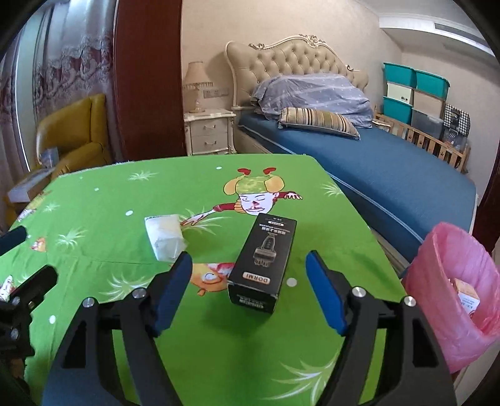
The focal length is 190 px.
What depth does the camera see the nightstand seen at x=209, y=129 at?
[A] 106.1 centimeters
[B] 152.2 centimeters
[B] 152.2 centimeters
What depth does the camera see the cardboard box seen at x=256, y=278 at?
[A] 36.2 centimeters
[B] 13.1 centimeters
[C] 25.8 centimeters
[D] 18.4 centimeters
[B] 13.1 centimeters
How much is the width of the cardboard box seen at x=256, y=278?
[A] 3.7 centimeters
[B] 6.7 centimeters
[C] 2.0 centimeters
[A] 3.7 centimeters
